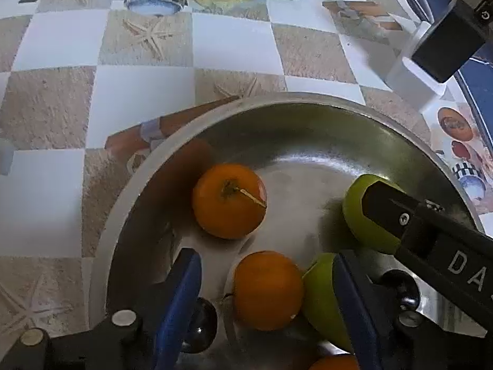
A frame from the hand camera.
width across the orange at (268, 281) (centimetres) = 3.2
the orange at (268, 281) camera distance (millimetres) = 136
